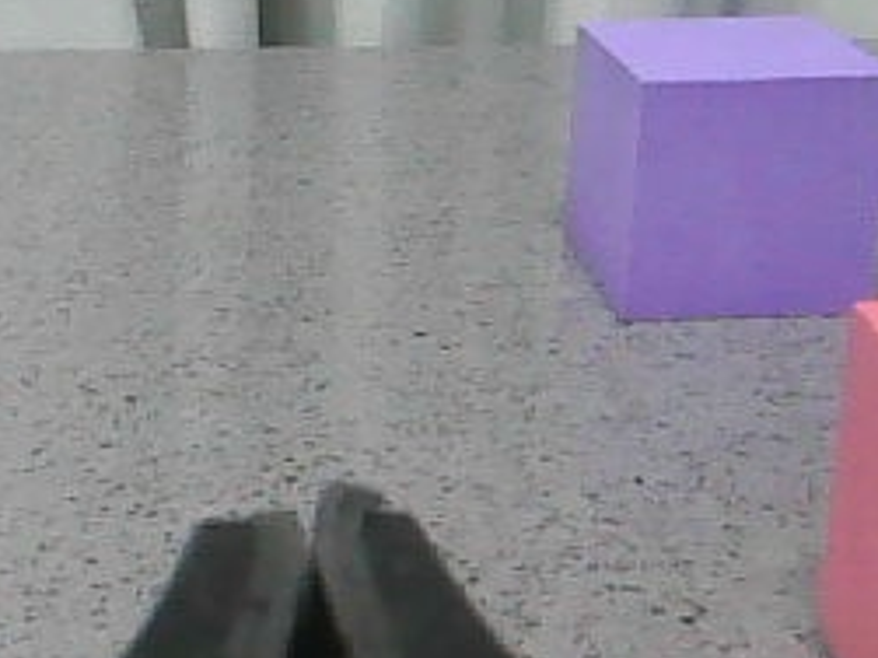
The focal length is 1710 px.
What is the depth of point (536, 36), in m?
0.695
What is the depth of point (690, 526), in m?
0.321
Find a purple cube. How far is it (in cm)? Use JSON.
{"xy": [729, 134], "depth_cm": 39.4}
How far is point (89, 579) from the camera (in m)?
0.304
